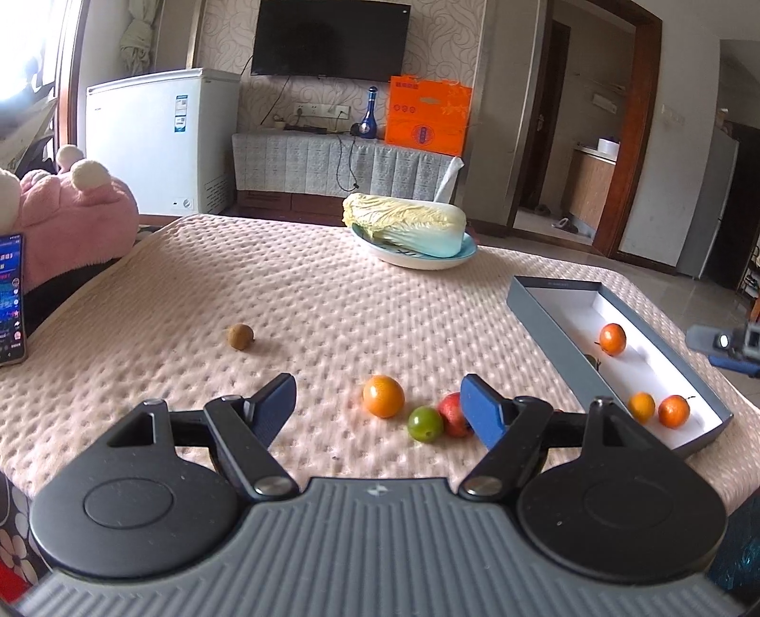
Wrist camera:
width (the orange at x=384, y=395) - 32mm.
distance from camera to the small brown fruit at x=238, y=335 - 307mm.
